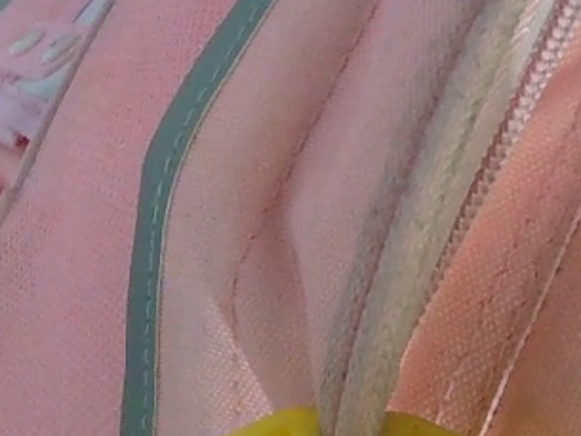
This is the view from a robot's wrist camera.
> Find the distance between the point at (x=351, y=391) and the camera.
a: 4.5 cm
b: 8.0 cm
b
> How much is the distance from the point at (x=503, y=10) to the point at (x=351, y=391)?
a: 4.6 cm
b: 9.3 cm
c: 18.8 cm
a
> Estimate how far from the lens the point at (x=494, y=103) is.
a: 0.9 cm
b: 1.9 cm
c: 4.0 cm
d: 8.4 cm
d
> Report the depth value at the point at (x=503, y=10).
a: 8.4 cm
b: 4.8 cm
c: 14.8 cm
d: 26.1 cm
a
